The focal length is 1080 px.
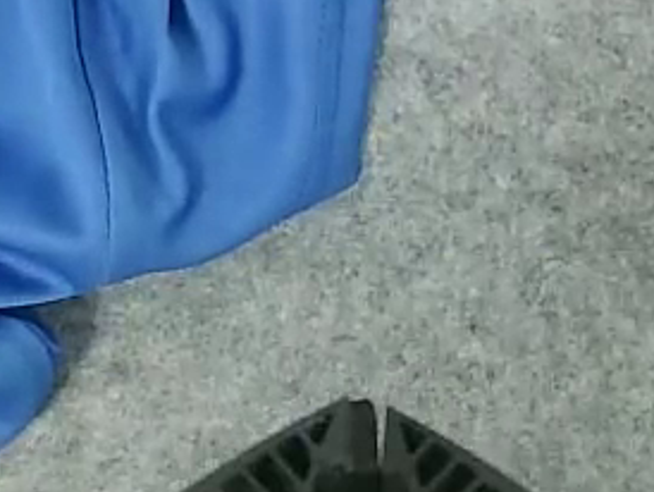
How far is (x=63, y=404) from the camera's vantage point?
268 mm

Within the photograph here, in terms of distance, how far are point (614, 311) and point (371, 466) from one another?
0.517 feet

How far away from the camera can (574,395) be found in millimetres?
265

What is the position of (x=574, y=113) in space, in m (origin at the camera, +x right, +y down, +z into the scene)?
(0.062, -0.033, 0.268)

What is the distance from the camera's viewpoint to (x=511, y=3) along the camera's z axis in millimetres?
269

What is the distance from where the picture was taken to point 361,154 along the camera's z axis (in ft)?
0.882

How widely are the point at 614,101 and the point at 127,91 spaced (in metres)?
0.119

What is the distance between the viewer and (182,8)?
0.256 meters

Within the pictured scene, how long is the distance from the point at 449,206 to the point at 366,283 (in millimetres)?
28

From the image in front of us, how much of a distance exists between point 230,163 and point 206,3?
0.123 ft

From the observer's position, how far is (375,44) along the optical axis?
0.875ft

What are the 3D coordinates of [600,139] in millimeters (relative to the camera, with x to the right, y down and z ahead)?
(69, -27, 268)

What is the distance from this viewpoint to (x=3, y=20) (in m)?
0.250

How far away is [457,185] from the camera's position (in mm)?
268

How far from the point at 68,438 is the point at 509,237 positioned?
118mm

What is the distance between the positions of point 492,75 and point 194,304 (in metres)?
0.093

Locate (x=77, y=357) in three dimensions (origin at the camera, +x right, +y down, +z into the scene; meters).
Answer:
(-0.060, 0.027, 0.269)

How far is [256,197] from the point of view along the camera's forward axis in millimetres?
258
